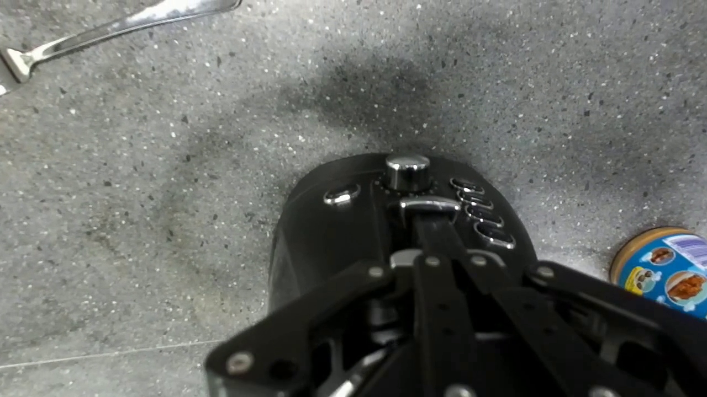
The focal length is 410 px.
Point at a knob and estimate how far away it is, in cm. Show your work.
Position in the image: (408, 173)
Edge pixels: (386, 174), (428, 173)
Size in the image = √((428 − 386)² + (174 − 173)²) = 42 px
Physical size ≈ 2.1 cm
Distance = focal length × physical size ÷ size in the image = 410 × 2.1 ÷ 42 = 20.5 cm
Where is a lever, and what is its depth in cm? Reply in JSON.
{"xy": [429, 205], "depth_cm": 18.0}
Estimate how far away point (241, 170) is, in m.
0.270
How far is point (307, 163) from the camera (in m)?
0.271
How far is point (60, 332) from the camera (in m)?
0.322
